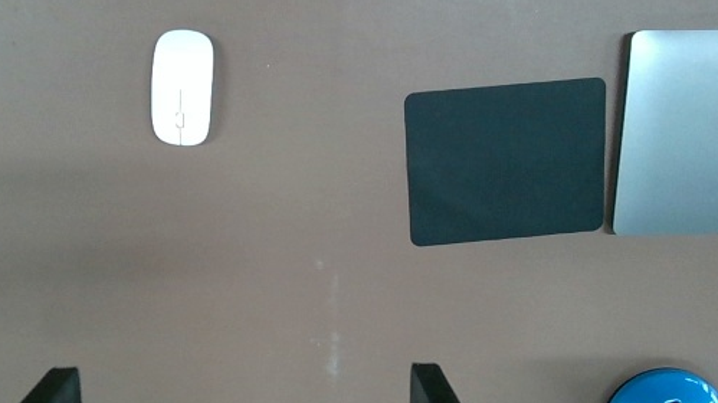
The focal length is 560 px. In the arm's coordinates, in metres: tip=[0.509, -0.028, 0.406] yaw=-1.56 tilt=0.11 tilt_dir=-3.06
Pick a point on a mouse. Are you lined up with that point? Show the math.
Mouse: pixel (184, 56)
Spot straight below the gripper: (270, 146)
Offset right in the picture ≈ -0.080 m
Offset up in the picture ≈ 0.091 m
Picture right, in the arm's axes = (cos(yaw), sin(yaw)) = (cos(-1.56), sin(-1.56)) = (0.011, -1.000)
Picture up, in the arm's axes = (-sin(yaw), cos(yaw)) = (1.000, 0.011)
Move = offset right × picture right + offset up × picture up = -0.080 × (0.011, -1.000) + 0.091 × (1.000, 0.011) = (0.090, 0.081) m
New position = tip + move = (0.509, -0.028) + (0.090, 0.081) = (0.599, 0.053) m
Distance to move = √(0.090² + 0.081²) = 0.121 m
Lined up (within 0.02 m)? 0.121 ≥ 0.02, so no
